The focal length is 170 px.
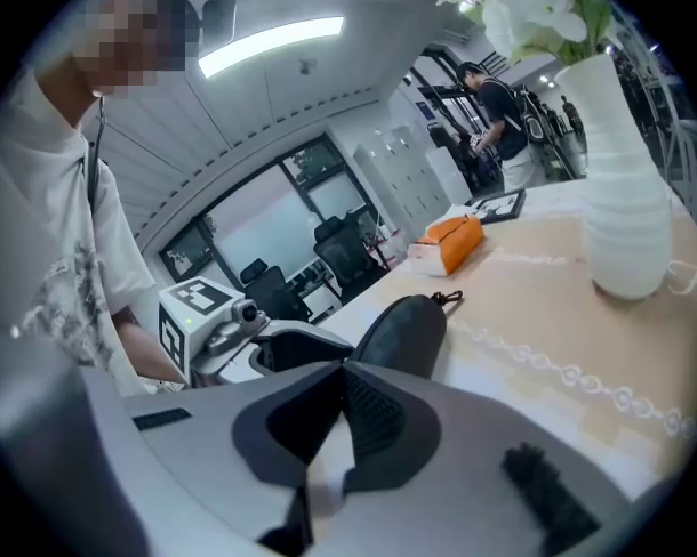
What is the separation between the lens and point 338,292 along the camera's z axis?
70.59 inches

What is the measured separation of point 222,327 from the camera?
0.140 metres

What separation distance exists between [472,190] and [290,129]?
10.392 ft

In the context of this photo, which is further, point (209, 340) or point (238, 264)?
point (238, 264)

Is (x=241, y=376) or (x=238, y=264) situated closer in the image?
(x=241, y=376)

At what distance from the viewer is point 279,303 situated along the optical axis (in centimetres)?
174.8

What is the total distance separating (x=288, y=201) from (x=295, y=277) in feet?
4.103

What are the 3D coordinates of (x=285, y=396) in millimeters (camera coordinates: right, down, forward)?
(-27, 50, 62)

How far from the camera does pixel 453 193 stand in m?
2.292

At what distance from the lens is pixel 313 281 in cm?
285.6

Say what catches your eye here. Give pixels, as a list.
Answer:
- case (402, 332)
- vase (624, 210)

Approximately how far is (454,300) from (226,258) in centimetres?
305.3

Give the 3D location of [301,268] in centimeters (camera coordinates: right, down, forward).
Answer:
(-76.6, -15.6, 271.6)

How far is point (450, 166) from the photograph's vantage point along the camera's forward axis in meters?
2.214

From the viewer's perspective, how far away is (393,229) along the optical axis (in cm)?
265.0

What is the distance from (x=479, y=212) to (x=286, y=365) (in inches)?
23.47

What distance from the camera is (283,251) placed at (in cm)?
260.7

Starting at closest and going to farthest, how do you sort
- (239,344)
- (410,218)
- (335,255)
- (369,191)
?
(239,344) → (335,255) → (410,218) → (369,191)
